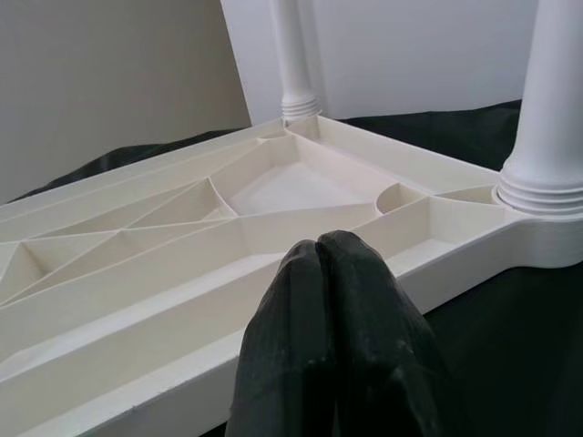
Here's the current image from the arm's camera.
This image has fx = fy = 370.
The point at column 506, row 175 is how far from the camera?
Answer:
19.3 centimetres.
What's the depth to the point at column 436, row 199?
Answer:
22.3 centimetres.
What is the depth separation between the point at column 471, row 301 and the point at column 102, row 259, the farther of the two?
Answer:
6.2 centimetres.
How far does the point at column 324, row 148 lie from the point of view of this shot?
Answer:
34.2 centimetres.
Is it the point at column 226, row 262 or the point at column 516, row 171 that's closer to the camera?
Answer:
The point at column 516, row 171.
